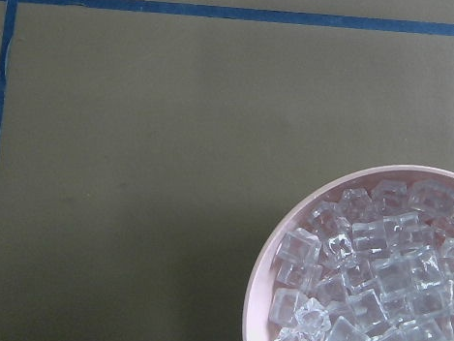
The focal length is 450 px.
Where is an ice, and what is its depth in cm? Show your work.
Position in the image: (287, 299)
Endpoints: (278, 323), (294, 289)
Apparent span = √((294 − 278)² + (323 − 289)²) = 38 px
True span ≈ 2.6 cm
Distance = focal length × true span / apparent span = 450 × 2.6 / 38 = 30.8 cm
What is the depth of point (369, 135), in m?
0.38
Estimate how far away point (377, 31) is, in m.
0.38
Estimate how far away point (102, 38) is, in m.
0.39
